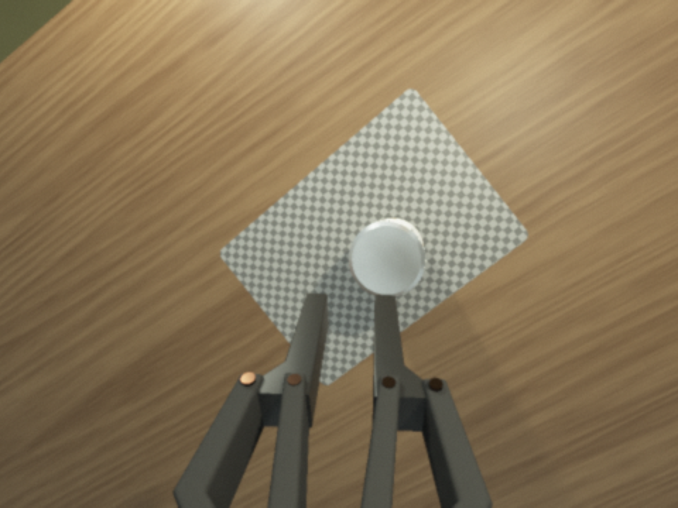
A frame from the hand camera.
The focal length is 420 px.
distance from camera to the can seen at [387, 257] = 15.5 in
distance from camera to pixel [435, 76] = 18.5 in
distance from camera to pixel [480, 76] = 18.2 in
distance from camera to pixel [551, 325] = 18.7 in
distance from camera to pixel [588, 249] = 18.1 in
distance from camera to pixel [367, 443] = 21.1 in
